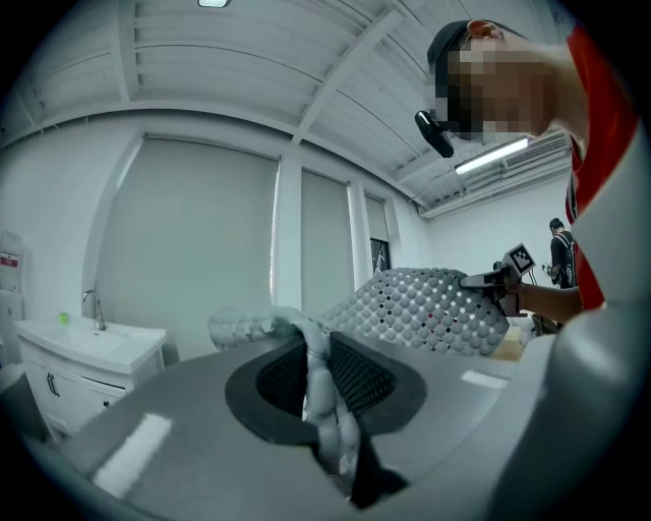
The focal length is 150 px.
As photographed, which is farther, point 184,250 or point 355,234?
point 355,234

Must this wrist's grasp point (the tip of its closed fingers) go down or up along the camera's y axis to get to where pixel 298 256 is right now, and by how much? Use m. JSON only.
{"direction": "up", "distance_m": 0.071}

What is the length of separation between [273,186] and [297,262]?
2.263 ft

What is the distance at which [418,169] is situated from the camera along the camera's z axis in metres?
2.176

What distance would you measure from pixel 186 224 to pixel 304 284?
41.07 inches

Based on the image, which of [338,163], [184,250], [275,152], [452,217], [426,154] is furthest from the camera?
[452,217]

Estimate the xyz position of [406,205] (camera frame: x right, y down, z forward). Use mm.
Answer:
(1487, -968, 2465)

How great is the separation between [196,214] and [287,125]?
4.142ft

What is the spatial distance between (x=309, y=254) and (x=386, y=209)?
1.689m

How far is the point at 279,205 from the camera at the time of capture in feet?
4.009

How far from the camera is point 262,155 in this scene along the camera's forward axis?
1.194 metres

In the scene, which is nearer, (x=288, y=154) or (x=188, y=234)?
(x=188, y=234)

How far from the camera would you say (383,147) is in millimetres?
2063

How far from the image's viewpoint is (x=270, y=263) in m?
1.181

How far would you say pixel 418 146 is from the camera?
2030 mm

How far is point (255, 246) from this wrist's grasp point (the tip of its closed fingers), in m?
1.157

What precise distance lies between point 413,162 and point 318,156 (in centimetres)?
194.3

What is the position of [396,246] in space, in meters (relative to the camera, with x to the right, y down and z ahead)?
(1.126, -0.191, 2.229)

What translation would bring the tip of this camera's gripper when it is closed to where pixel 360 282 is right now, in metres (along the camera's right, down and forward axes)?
(0.408, 0.206, 1.555)

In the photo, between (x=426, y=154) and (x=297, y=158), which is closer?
(x=297, y=158)

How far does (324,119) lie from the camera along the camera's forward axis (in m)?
1.496

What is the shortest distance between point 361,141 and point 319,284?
7.078ft

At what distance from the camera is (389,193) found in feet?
7.189

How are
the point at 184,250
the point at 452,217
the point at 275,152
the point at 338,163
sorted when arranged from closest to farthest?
1. the point at 184,250
2. the point at 275,152
3. the point at 338,163
4. the point at 452,217

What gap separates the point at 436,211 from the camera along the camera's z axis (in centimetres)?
264.5

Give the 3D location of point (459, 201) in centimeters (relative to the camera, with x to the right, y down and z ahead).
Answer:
(290.6, -122.2, 253.1)

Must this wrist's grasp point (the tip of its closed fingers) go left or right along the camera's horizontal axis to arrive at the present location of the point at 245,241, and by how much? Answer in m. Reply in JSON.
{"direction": "left", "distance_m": 0.597}
